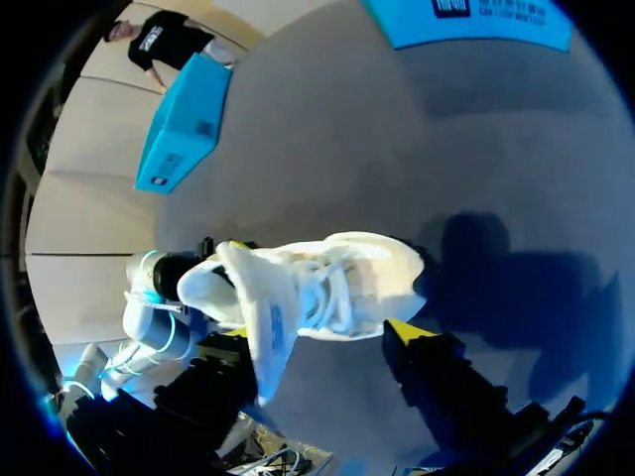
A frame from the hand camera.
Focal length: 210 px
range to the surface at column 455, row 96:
16.2 centimeters
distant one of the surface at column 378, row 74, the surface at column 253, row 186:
The surface at column 253, row 186
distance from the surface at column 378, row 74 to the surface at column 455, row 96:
10.7 centimeters
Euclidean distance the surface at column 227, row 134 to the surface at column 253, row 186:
18.3 centimeters
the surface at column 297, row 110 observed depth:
27.0 centimeters
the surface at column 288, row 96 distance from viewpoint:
28.1 centimeters
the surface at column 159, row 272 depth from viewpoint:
22.0 centimeters
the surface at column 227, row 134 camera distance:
36.5 centimeters
